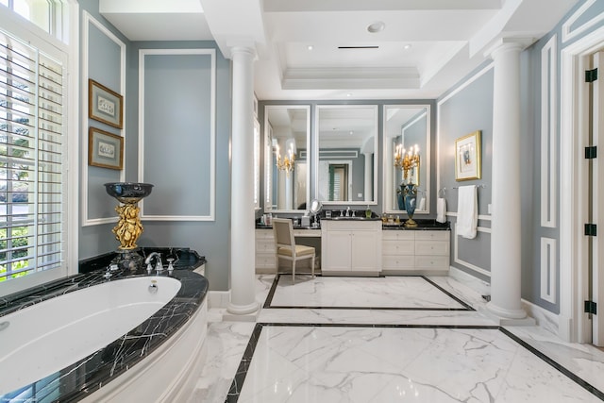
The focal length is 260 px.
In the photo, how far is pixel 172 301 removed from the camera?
1706 mm

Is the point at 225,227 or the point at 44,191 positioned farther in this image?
the point at 225,227

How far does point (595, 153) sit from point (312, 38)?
2.66m

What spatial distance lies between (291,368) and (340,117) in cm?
386

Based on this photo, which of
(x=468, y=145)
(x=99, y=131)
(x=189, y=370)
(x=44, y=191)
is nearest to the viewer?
(x=189, y=370)

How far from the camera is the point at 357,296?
3.14m

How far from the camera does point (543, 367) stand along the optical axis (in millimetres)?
1828

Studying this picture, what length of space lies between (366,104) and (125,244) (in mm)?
3975

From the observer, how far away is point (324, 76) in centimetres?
402

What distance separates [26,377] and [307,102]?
172 inches

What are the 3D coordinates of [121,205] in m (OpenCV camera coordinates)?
(-1.80, 0.04, 2.60)

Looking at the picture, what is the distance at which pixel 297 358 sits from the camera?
6.34ft

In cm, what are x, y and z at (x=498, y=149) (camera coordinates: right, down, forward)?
(189, -50, 252)

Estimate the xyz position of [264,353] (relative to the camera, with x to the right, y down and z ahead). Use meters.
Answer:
(-0.28, 1.16, 2.00)

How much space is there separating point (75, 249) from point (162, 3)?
2348 mm

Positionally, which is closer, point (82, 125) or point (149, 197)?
point (82, 125)

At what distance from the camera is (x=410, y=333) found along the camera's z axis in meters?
2.29

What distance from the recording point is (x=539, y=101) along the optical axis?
246 cm

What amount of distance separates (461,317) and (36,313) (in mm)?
3420

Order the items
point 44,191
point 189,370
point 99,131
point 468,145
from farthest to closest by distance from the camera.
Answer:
1. point 468,145
2. point 99,131
3. point 44,191
4. point 189,370

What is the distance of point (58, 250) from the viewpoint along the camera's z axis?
210cm

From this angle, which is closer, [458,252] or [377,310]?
[377,310]

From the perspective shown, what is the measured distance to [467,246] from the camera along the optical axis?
11.8 ft
